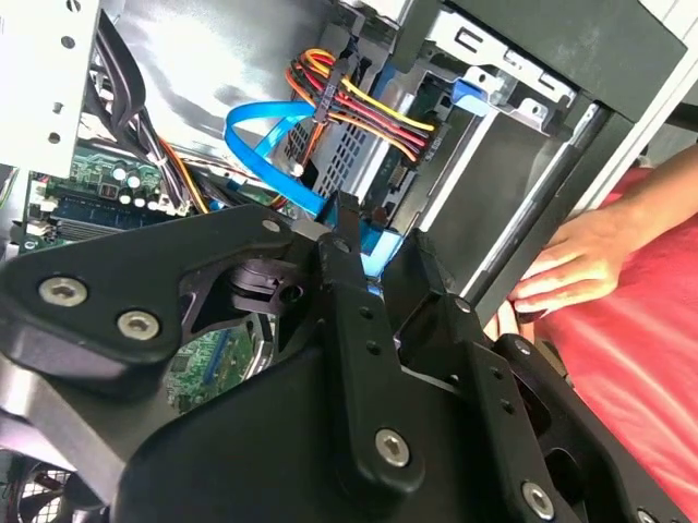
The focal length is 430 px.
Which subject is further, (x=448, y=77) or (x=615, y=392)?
(x=615, y=392)

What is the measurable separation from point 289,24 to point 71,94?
196 millimetres

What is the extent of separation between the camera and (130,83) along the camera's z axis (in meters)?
0.172

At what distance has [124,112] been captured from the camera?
189 millimetres

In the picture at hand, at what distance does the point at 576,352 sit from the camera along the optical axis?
689mm

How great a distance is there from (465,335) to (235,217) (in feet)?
0.211

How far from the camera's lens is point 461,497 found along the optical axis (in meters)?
0.067

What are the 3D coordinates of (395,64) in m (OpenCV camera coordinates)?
(0.017, -0.070, 0.154)

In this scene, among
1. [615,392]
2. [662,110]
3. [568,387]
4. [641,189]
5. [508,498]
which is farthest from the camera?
[615,392]

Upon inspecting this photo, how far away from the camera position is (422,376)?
0.091 m

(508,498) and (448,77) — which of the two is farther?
(448,77)

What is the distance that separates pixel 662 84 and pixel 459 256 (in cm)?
12.8

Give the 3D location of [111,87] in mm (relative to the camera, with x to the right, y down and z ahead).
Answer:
(-97, -71, 176)

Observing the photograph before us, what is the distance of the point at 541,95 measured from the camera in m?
0.195

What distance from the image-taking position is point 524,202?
21.9 cm

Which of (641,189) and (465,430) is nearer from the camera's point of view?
(465,430)

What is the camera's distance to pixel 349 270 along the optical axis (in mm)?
107

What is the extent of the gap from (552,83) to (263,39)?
194mm

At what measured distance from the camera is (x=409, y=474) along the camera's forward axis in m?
0.060

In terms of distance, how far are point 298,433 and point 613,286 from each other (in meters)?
0.493

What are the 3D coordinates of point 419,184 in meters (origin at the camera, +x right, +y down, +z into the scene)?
(0.035, -0.036, 0.208)

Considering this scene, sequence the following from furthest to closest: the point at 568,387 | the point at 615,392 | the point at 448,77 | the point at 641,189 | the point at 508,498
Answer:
the point at 615,392
the point at 641,189
the point at 448,77
the point at 568,387
the point at 508,498

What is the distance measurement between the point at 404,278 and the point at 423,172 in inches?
3.23
